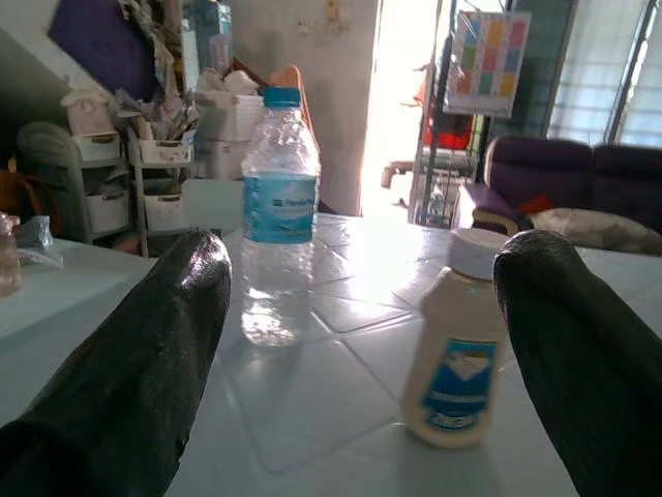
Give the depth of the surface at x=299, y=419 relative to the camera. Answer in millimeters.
approx. 274mm
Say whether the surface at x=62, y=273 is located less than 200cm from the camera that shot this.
yes
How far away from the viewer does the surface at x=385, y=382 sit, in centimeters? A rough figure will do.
approx. 32cm
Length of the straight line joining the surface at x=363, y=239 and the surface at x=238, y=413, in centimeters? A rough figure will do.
approx. 43cm
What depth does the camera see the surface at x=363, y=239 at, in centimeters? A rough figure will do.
approx. 68cm
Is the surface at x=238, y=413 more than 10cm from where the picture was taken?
yes
